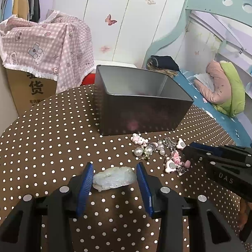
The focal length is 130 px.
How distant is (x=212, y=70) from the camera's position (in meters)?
1.18

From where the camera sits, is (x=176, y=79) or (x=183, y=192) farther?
(x=176, y=79)

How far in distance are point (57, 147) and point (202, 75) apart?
1.70 metres

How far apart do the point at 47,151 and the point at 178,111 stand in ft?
0.65

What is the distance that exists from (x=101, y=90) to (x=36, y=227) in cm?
15.7

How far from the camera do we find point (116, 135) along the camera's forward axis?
0.19m

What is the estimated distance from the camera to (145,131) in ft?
0.66

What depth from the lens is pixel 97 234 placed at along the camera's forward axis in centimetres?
9.0

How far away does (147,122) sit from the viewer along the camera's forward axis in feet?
0.61

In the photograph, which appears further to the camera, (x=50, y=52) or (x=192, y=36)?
(x=192, y=36)

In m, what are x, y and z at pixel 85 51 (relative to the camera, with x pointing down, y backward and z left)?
(-0.659, -0.952, 0.339)

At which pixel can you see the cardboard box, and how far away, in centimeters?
(33, 92), 67.1 centimeters

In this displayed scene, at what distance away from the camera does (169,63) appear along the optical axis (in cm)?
126.9

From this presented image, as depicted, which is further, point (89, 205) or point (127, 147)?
point (127, 147)

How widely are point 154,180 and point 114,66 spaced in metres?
0.18

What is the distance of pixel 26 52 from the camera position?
453 mm

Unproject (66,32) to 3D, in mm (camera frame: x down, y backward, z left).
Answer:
(-480, -462, 282)

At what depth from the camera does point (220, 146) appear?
16.8 centimetres
